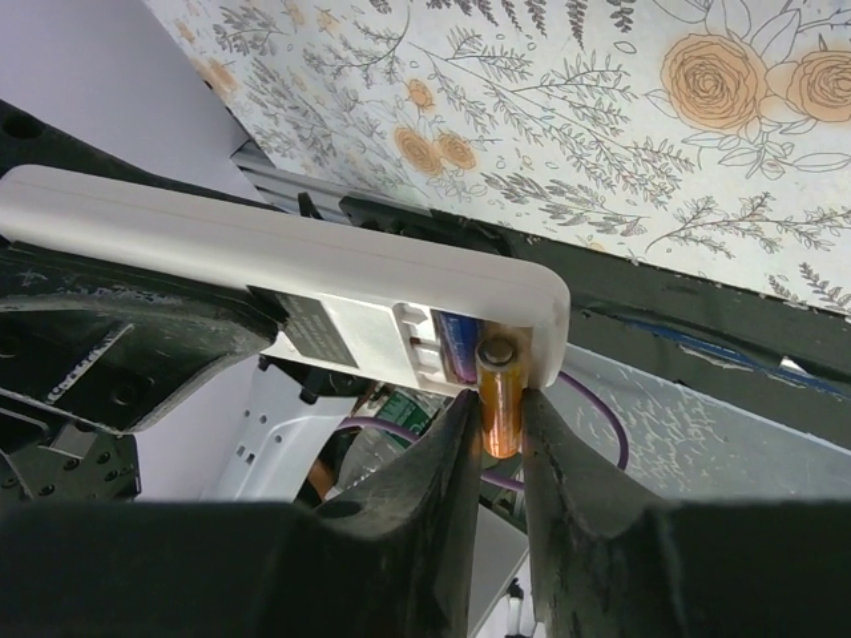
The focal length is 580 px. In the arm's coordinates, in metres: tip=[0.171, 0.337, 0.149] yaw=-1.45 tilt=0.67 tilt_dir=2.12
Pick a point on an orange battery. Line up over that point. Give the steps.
Orange battery: at (499, 387)
Going straight down, the gripper lands at: (744, 72)
Offset right in the image ≈ 0.003 m
Offset up in the image ≈ 0.024 m (measured in the arm's xy plane; from this camera angle, the point appears below the landing spot)
Image right, in the arm's axes = (cos(yaw), sin(yaw)) = (cos(-1.45), sin(-1.45)) = (0.121, -0.993)
Image up, in the arm's axes = (-sin(yaw), cos(yaw)) = (0.993, 0.121)
Move = offset right × image right + offset up × image up = 0.003 × (0.121, -0.993) + 0.024 × (0.993, 0.121) = (0.024, 0.000) m
Target = tip + move = (0.171, 0.337) + (0.024, 0.000) = (0.195, 0.337) m
Length of the move = √(0.024² + 0.000²) = 0.024 m
Lined up before moving (within 0.02 m)? 0.024 ≥ 0.02, so no
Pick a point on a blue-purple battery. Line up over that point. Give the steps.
Blue-purple battery: at (459, 335)
Going straight down, the gripper lands at: (744, 72)
Offset right in the image ≈ -0.010 m
Offset up in the image ≈ 0.029 m (measured in the arm's xy plane; from this camera angle, the point appears below the landing spot)
Image right, in the arm's axes = (cos(yaw), sin(yaw)) = (cos(-1.45), sin(-1.45)) = (0.121, -0.993)
Image up, in the arm's axes = (-sin(yaw), cos(yaw)) = (0.993, 0.121)
Move = offset right × image right + offset up × image up = -0.010 × (0.121, -0.993) + 0.029 × (0.993, 0.121) = (0.028, 0.013) m
Target = tip + move = (0.171, 0.337) + (0.028, 0.013) = (0.199, 0.350) m
Length of the move = √(0.028² + 0.013²) = 0.031 m
Lined up before moving (within 0.02 m)? 0.031 ≥ 0.02, so no
